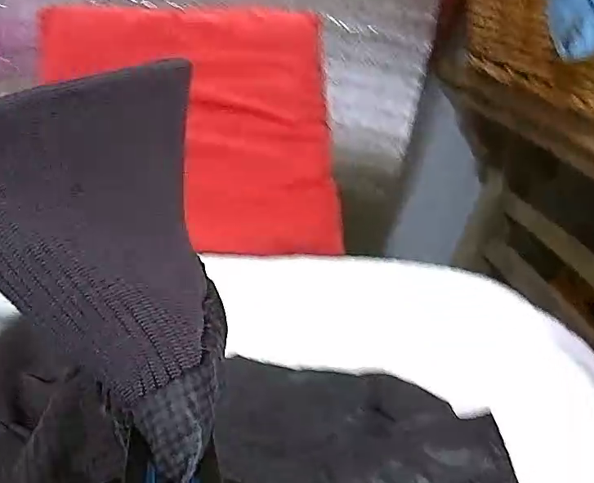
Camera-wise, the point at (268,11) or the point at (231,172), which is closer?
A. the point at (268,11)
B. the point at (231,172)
B. the point at (231,172)
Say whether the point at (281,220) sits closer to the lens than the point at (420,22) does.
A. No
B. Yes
B. Yes
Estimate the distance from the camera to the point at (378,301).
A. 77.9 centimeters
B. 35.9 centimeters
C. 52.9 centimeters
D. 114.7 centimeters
C. 52.9 centimeters
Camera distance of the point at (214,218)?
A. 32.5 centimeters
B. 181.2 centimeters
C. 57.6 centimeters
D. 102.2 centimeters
C. 57.6 centimeters
